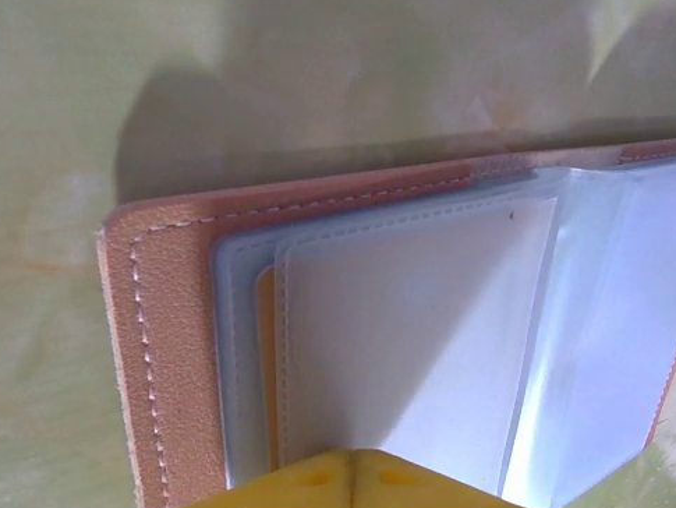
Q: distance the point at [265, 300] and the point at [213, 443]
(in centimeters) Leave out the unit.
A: 2.5
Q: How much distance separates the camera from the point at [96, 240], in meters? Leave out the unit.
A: 0.067
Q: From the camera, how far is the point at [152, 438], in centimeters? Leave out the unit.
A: 7.7
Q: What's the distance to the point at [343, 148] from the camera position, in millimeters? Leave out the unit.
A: 82
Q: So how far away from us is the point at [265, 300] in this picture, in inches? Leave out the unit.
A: 3.0
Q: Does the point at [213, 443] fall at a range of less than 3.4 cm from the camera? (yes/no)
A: no
